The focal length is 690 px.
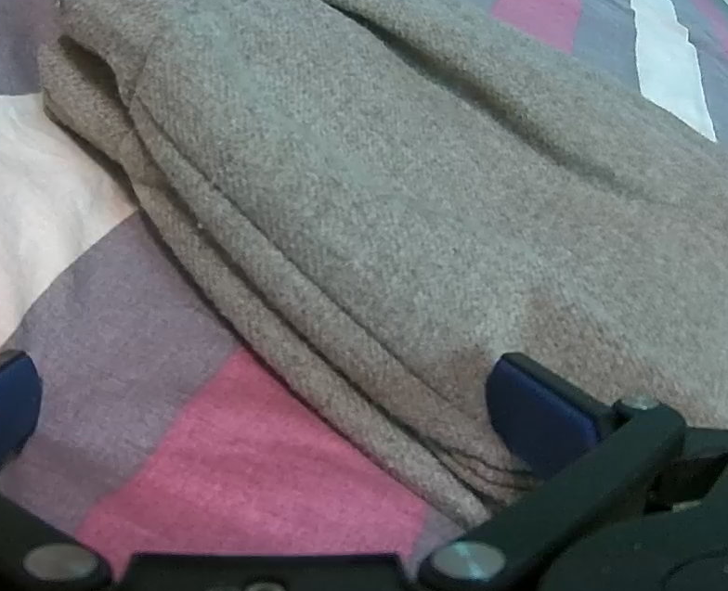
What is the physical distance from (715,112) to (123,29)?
0.372 metres

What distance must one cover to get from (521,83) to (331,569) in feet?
0.601

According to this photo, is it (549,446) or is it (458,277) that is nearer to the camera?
(549,446)

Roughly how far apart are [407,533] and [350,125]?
0.101 m

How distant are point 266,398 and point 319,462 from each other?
17 millimetres

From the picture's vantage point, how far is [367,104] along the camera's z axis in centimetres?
18.2

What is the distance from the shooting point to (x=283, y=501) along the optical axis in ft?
0.403

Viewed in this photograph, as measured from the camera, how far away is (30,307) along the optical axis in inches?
5.12

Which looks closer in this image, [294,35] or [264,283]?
[264,283]

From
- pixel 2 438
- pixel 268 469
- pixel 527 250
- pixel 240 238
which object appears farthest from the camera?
pixel 527 250

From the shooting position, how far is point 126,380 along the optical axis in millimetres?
128

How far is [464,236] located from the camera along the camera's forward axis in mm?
166

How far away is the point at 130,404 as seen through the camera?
12.5 centimetres

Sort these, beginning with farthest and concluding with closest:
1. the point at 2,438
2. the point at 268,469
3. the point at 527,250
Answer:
the point at 527,250 → the point at 268,469 → the point at 2,438

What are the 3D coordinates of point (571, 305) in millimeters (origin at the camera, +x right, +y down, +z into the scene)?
(51, 3, 164)

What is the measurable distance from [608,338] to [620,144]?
0.091 meters

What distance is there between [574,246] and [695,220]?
0.223 ft

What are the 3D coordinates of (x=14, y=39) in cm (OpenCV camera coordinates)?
(-11.2, -8.1, 19.1)

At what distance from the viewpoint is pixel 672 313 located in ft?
0.591

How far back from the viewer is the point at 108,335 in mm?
134

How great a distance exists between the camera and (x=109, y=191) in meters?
0.162

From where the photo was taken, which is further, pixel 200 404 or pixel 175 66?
pixel 175 66

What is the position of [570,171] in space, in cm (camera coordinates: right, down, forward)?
(6.5, -3.7, 20.7)
